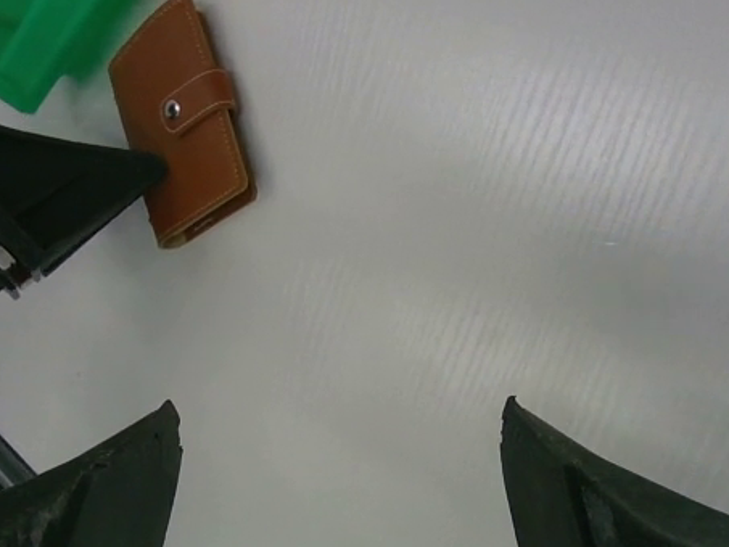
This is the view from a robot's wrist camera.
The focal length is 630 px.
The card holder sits 0.31 meters from the camera.
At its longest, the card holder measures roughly 0.11 meters.
